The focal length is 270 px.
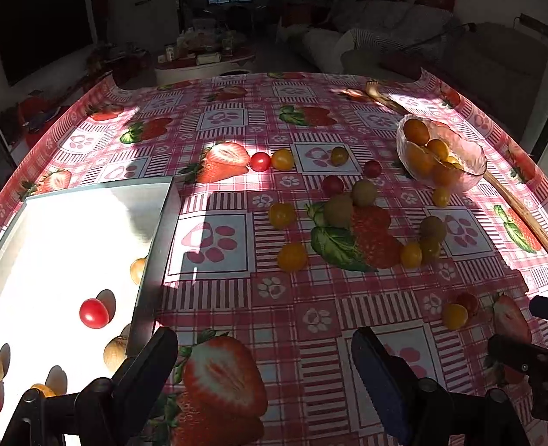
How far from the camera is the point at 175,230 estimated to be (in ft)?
0.75

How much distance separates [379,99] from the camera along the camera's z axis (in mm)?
467

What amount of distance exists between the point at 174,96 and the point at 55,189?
0.997ft

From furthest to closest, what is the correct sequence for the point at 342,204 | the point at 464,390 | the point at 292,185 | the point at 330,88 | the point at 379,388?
the point at 330,88 > the point at 292,185 > the point at 342,204 > the point at 464,390 > the point at 379,388

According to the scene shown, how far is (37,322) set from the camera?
0.15m

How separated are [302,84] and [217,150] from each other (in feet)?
1.00

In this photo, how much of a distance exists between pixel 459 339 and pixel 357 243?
119 mm

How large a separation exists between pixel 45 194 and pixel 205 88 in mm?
387

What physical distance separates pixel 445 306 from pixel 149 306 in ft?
0.73

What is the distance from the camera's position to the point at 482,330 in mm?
160

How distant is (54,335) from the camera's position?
0.15m

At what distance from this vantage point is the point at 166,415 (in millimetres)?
123

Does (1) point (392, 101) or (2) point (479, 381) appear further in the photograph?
(1) point (392, 101)

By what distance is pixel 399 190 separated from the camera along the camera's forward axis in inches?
10.73

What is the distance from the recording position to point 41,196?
0.22 metres

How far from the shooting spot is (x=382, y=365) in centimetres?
7.4

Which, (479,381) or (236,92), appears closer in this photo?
(479,381)

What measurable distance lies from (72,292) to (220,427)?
0.16 metres

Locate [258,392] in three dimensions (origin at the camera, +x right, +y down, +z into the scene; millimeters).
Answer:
(-9, 101, 138)

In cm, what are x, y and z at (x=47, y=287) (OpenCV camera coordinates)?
(-20.7, 5.1, 17.6)

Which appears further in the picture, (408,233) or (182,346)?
(408,233)

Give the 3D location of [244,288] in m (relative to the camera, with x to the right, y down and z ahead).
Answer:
(-0.021, 0.047, 0.190)

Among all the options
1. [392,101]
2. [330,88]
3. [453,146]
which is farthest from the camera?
[330,88]
